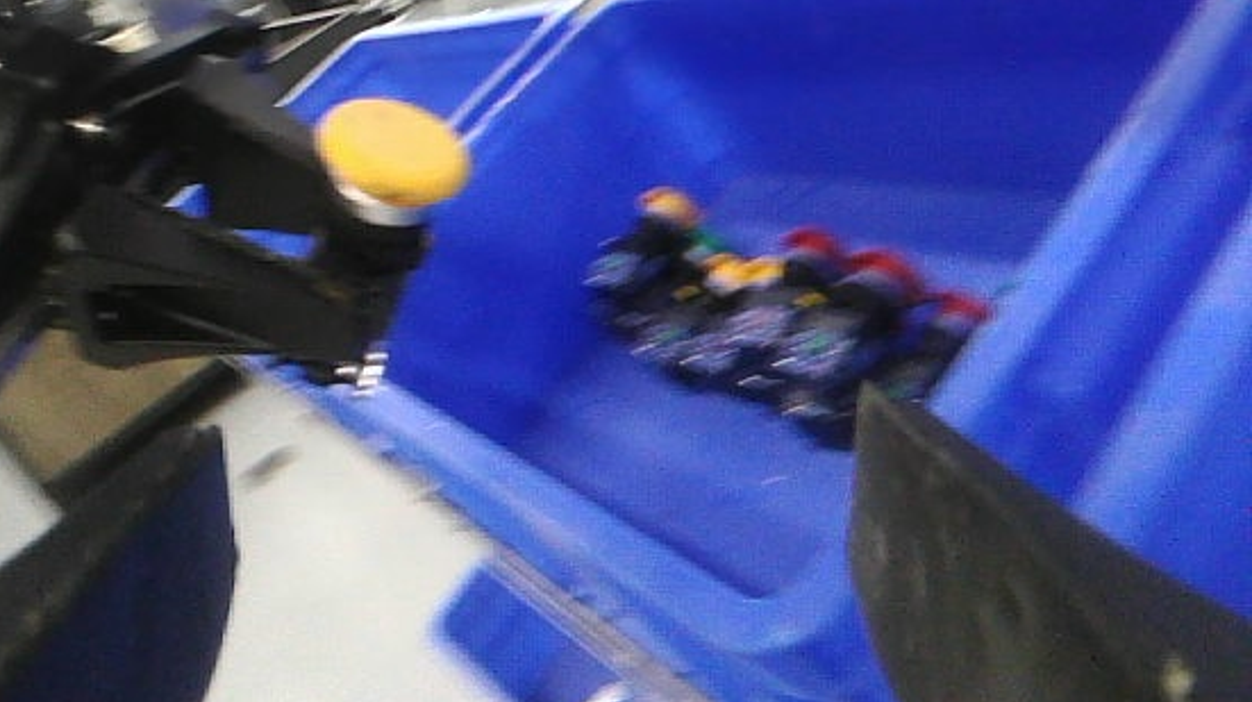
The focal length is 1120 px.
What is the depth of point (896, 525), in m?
0.103
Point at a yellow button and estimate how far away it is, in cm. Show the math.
Position in the image: (380, 146)
Edge pixels: (325, 117), (463, 186)
Apparent size = √((463 − 325)² + (186 − 117)²) = 154 px
True size ≈ 3.9 cm
Depth = focal length × true size ÷ apparent size = 1120 × 3.9 ÷ 154 = 28.4 cm
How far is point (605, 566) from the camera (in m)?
0.344
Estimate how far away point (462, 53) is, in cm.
96.3
